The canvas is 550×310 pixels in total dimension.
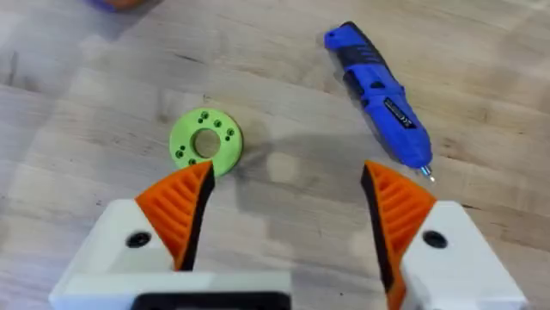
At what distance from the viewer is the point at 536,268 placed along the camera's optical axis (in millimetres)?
432

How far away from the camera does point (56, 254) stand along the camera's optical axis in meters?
0.405

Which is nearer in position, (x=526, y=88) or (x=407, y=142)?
(x=407, y=142)

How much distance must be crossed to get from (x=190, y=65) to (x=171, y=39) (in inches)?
1.65

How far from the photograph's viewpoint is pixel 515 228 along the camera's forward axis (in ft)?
1.414

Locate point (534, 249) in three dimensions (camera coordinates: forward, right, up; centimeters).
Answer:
(43.2, 35.2, -13.6)

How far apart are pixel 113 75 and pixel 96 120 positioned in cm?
6.2

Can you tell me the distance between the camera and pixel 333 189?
421mm

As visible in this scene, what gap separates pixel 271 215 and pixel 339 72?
212 millimetres

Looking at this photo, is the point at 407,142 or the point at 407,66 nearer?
the point at 407,142

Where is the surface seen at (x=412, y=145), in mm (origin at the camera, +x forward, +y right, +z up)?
(380, 161, 6)

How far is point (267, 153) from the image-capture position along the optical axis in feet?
1.370

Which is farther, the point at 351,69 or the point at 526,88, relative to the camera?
the point at 526,88

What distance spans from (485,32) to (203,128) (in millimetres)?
405

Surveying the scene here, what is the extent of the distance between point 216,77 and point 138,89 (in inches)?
4.05

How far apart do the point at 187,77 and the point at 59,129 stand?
0.584 ft

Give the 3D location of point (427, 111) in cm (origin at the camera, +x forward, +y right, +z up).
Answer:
(42.7, 20.2, 5.3)

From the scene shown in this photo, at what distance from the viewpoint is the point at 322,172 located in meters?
0.420

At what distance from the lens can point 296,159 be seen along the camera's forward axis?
41.9cm

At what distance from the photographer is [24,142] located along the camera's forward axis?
1.327 ft

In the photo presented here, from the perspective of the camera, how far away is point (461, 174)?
429 millimetres
